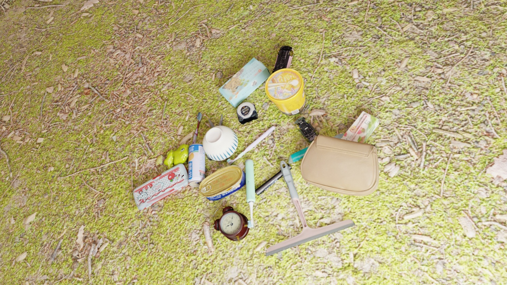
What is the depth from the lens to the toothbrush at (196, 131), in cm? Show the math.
Opposite edges: (200, 112), (193, 145)
Real span across the view ≈ 11.7 cm
Span in pixels = √((200 − 193)² + (145 − 112)²) = 34 px
Focal length ≈ 360 px
Distance = focal length × real span ÷ span in pixels = 360 × 11.7 ÷ 34 = 123.9 cm
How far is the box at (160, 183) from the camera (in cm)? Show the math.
Opposite edges: (135, 201), (187, 172)
Real span across the view ≈ 19.7 cm
Span in pixels = √((187 − 135)² + (201 − 172)²) = 60 px
Distance = focal length × real span ÷ span in pixels = 360 × 19.7 ÷ 60 = 118.2 cm
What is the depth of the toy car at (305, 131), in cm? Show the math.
Opposite edges: (297, 119), (314, 139)
Real span across the view ≈ 7.9 cm
Span in pixels = √((314 − 297)² + (139 − 119)²) = 26 px
Distance = focal length × real span ÷ span in pixels = 360 × 7.9 ÷ 26 = 109.4 cm
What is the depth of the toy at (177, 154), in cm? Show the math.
Opposite edges: (163, 163), (188, 150)
Real span across the view ≈ 9.4 cm
Span in pixels = √((188 − 163)² + (163 − 150)²) = 28 px
Distance = focal length × real span ÷ span in pixels = 360 × 9.4 ÷ 28 = 120.9 cm
